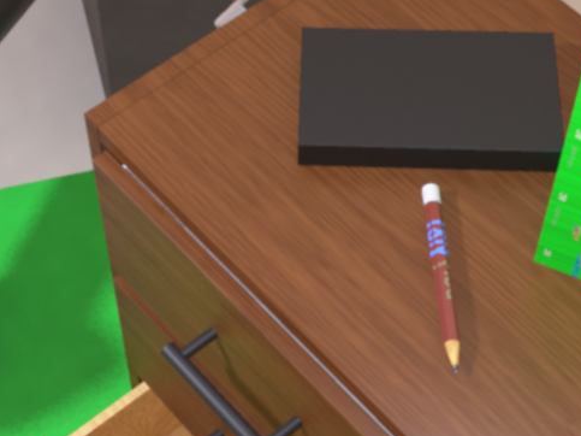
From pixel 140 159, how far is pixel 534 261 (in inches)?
9.83

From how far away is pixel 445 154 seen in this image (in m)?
0.893

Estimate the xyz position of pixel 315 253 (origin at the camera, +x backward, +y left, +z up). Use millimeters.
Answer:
(-870, -15, -21)

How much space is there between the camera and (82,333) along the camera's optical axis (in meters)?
1.349

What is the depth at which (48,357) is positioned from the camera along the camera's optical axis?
4.377 feet

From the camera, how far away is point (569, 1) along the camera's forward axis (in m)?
2.624

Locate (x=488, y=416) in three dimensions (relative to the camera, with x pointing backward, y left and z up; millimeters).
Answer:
(-810, -109, -109)

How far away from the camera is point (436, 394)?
2.682ft

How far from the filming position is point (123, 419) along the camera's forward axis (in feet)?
3.901

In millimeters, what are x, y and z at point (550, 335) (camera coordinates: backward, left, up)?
(-840, -148, -67)

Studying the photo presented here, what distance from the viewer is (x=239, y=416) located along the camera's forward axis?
35.08 inches

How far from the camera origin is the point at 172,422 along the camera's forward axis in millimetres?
1259

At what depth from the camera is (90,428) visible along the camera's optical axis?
1164 millimetres
